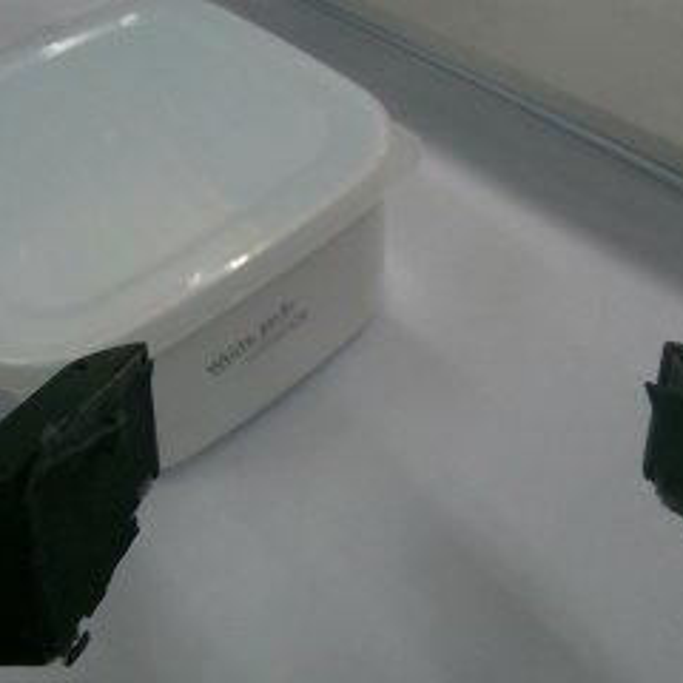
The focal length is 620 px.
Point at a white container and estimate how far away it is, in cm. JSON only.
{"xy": [46, 209], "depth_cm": 14.1}
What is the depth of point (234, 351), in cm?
15.1
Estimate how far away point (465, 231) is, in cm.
21.7
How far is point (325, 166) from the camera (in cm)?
13.9
